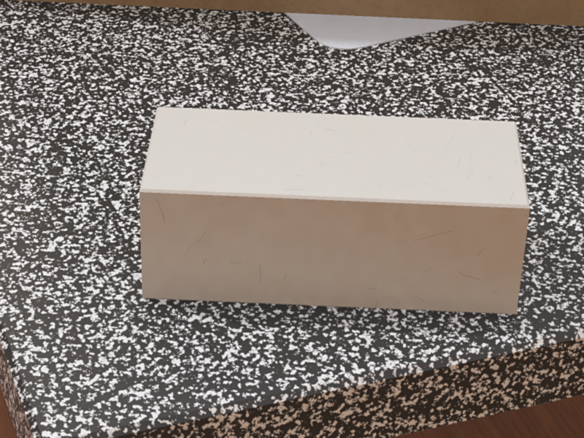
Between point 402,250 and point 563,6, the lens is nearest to point 402,250.
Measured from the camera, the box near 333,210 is 530 millimeters away.
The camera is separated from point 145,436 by 501 millimeters.
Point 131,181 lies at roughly 616 millimeters from the camera.
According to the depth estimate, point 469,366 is 534 millimeters from the camera.
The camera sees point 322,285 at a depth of 547 millimeters.
